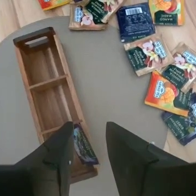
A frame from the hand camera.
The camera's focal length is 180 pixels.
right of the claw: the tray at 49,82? No
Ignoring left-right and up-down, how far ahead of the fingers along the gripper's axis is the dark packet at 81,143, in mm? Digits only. 131
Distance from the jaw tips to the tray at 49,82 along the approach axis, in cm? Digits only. 18.3
